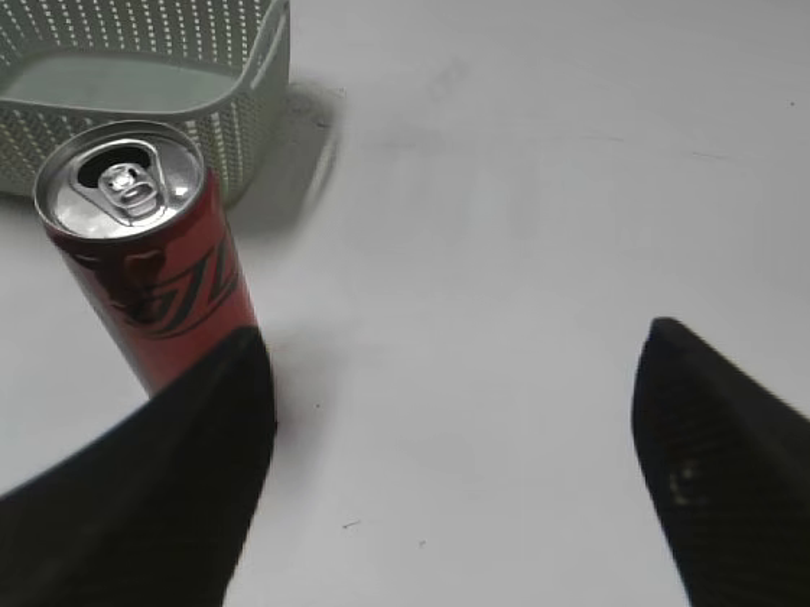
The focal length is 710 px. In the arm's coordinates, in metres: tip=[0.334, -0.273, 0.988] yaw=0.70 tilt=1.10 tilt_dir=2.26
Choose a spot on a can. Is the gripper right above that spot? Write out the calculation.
Can: at (126, 194)
Where the gripper would land: below the image
Error right in the image ≈ -0.095 m
Error up in the image ≈ 0.087 m
Image right, in the arm's axes = (cos(yaw), sin(yaw)) = (cos(0.70), sin(0.70)) = (0.765, 0.644)
Image up, in the arm's axes = (-sin(yaw), cos(yaw)) = (-0.644, 0.765)
Move = error right * image right + error up * image up = -0.095 * (0.765, 0.644) + 0.087 * (-0.644, 0.765) = (-0.129, 0.005) m
New position = tip + move = (0.334, -0.273) + (-0.129, 0.005) = (0.205, -0.268) m
Length of the move = sqrt((-0.129)^2 + 0.005^2) = 0.129 m
Lined up (within 0.02 m)? 0.129 >= 0.02, so no
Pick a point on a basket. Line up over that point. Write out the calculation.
Basket: at (130, 25)
Where the gripper would land: below the image
Error right in the image ≈ -0.202 m
Error up in the image ≈ 0.343 m
Image right, in the arm's axes = (cos(yaw), sin(yaw)) = (cos(0.70), sin(0.70)) = (0.765, 0.644)
Image up, in the arm's axes = (-sin(yaw), cos(yaw)) = (-0.644, 0.765)
Move = error right * image right + error up * image up = -0.202 * (0.765, 0.644) + 0.343 * (-0.644, 0.765) = (-0.375, 0.132) m
New position = tip + move = (0.334, -0.273) + (-0.375, 0.132) = (-0.041, -0.141) m
Length of the move = sqrt((-0.375)^2 + 0.132^2) = 0.398 m
Lined up before the move (within 0.02 m)? 0.398 >= 0.02, so no
